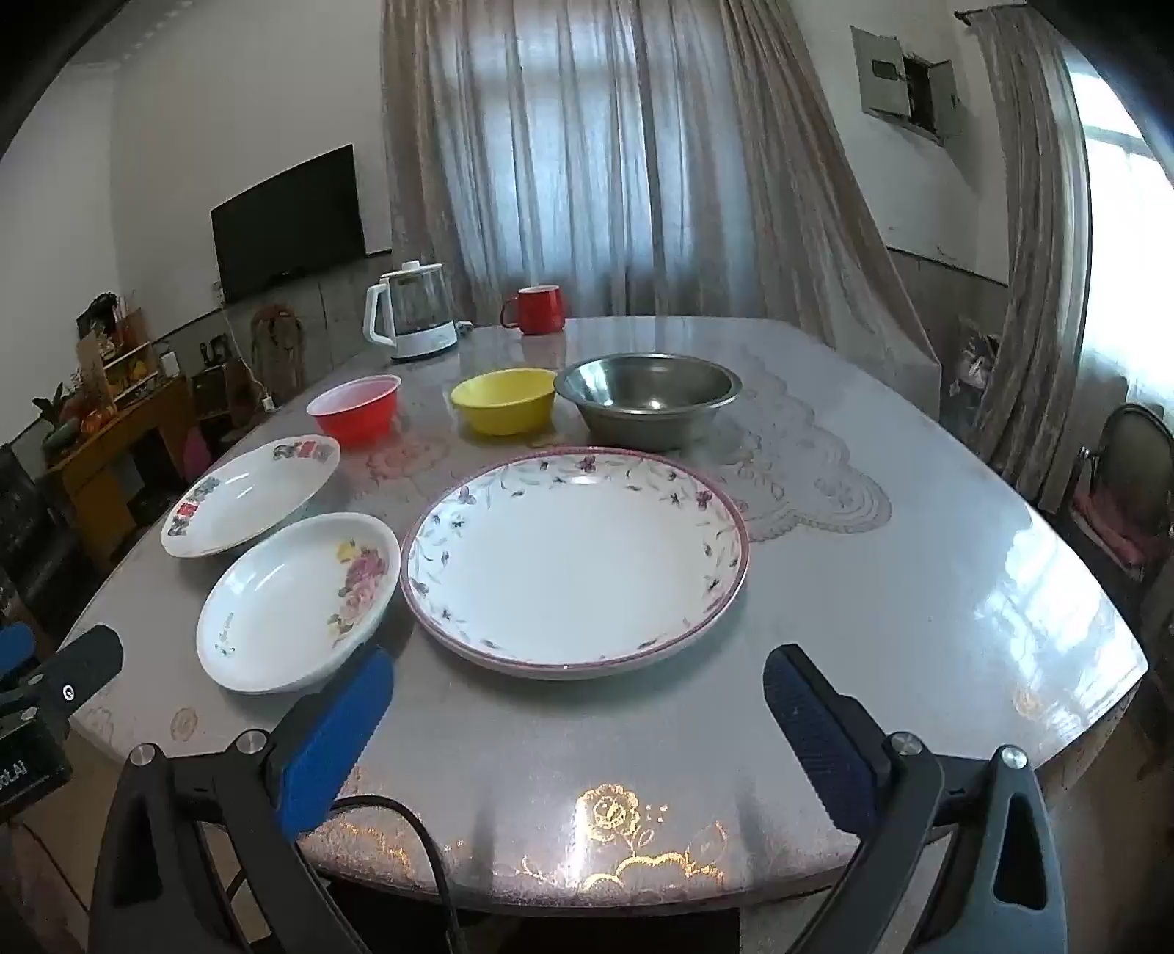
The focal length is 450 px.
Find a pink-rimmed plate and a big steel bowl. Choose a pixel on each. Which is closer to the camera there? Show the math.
Pink-rimmed plate: at (564, 561), depth ≈ 27.4 cm
Big steel bowl: at (662, 415), depth ≈ 34.2 cm
Comparison: 27.4 < 34.2
Answer: pink-rimmed plate
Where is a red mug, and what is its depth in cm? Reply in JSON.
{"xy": [540, 303], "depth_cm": 76.9}
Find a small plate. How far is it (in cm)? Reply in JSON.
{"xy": [287, 614], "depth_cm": 23.9}
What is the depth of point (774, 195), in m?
1.379
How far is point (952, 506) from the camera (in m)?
0.298
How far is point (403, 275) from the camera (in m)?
0.664
